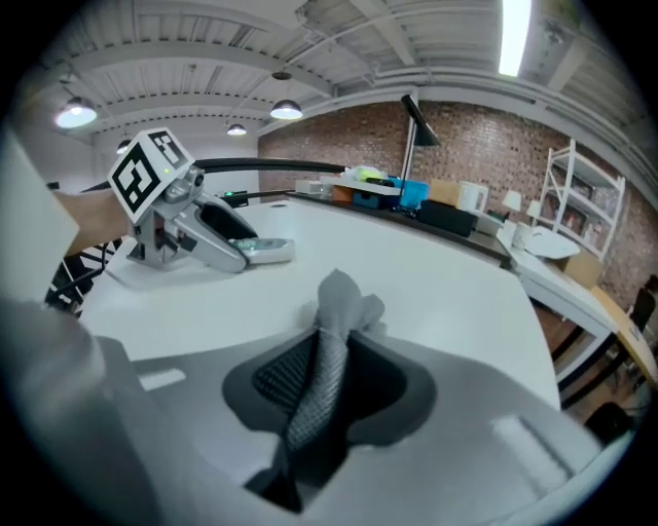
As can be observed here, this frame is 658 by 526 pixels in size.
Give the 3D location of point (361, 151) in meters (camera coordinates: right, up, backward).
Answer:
(0.583, 2.045, -2.658)

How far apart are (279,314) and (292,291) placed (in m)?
0.03

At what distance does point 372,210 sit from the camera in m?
0.63

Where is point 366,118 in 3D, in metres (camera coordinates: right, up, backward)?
(0.661, 2.601, -2.313)

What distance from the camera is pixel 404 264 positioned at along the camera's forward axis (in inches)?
8.99

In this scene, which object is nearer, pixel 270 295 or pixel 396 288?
pixel 270 295

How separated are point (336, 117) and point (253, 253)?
12.785 feet

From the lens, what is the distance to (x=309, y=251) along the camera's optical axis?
24.4 cm

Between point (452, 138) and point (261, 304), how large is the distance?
2.95m

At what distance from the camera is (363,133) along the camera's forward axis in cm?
247.4

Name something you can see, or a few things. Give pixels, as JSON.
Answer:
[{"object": "grey cloth", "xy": [334, 318]}]

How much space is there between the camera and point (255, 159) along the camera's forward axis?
0.78m

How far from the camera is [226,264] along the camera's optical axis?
15.7cm

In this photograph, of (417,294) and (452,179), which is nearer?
(417,294)

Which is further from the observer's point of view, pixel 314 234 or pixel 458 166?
pixel 458 166

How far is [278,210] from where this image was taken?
0.47 meters

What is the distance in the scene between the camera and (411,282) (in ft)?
0.62

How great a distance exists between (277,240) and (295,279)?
61 mm
